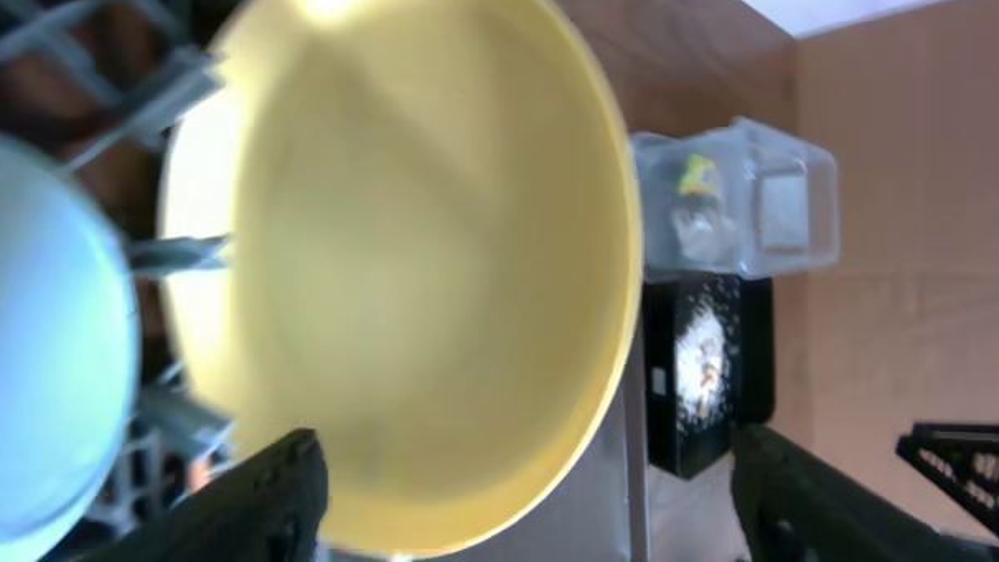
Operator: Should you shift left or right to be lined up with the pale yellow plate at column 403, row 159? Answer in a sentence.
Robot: Aligning the TCP with the pale yellow plate requires a shift to the left.
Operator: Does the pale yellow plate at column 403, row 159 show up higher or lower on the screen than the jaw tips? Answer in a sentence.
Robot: The pale yellow plate at column 403, row 159 is higher in the frame.
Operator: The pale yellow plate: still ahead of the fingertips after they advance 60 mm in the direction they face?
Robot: Yes.
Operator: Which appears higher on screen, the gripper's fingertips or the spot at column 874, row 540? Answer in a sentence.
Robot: The gripper's fingertips are higher in the photo.
